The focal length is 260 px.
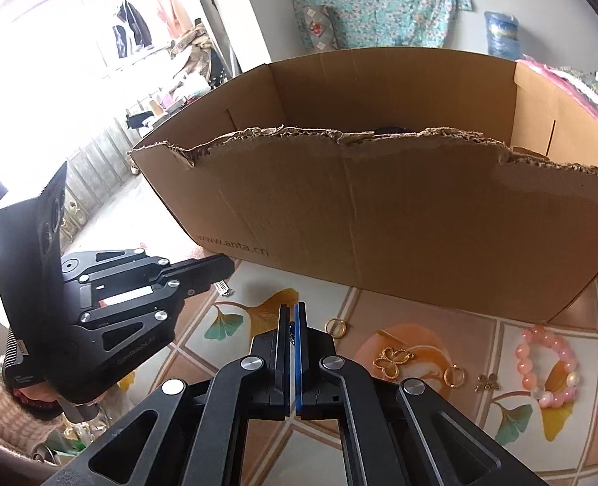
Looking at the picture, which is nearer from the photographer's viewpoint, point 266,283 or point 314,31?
point 266,283

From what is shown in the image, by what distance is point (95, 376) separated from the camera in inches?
3.21

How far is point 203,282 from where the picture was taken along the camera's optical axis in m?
0.165

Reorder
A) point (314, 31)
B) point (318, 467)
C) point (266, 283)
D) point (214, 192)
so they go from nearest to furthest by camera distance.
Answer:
1. point (318, 467)
2. point (214, 192)
3. point (266, 283)
4. point (314, 31)

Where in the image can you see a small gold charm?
[487,383]

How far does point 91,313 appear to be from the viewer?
10.8 centimetres

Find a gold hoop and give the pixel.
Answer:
(454, 376)

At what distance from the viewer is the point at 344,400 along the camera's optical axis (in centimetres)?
6.2

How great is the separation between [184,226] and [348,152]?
17.0cm

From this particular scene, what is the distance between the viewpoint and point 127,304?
12.2cm

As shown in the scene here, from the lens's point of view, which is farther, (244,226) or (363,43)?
(363,43)

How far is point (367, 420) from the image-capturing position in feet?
0.171

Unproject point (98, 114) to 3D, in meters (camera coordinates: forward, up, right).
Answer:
(1.515, 1.148, -1.748)

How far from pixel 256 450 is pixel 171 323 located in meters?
0.087

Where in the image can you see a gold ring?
(336, 327)

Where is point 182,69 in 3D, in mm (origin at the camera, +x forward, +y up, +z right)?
(1436, 1296, -854)

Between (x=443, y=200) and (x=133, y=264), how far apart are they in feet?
0.615

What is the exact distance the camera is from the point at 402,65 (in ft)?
0.673

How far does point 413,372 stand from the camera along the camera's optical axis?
4.60 inches

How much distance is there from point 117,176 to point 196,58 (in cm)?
125.6

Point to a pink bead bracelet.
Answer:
(547, 366)

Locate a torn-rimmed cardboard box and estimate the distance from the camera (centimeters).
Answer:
[372,210], 10.2 centimeters

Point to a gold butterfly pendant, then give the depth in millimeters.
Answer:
[393, 362], 124 millimeters
